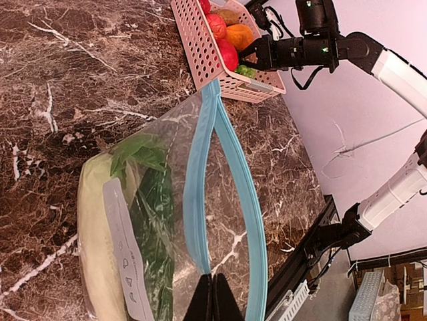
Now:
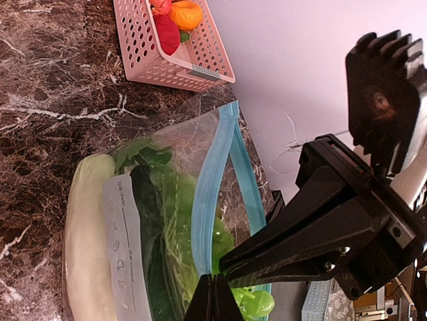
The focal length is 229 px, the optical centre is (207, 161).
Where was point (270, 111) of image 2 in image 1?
[320, 119]
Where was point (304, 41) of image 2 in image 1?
hidden
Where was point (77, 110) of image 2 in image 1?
[161, 114]
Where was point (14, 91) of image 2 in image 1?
[111, 97]
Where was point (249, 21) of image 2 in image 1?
hidden
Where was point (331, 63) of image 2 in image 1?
hidden
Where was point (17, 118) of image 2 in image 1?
[115, 117]
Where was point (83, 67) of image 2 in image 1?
[162, 81]
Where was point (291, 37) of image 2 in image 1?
hidden
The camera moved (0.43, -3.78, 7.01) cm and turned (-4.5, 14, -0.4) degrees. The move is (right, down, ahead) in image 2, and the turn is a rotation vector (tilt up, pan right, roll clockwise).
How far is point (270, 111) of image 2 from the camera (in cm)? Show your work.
Same point in image 1: (320, 119)
Lens distortion: too large to triangulate
Depth by eye: about 65.8 cm
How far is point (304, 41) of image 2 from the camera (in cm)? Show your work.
Same point in image 1: hidden, so can't triangulate
Depth by eye: about 54.5 cm
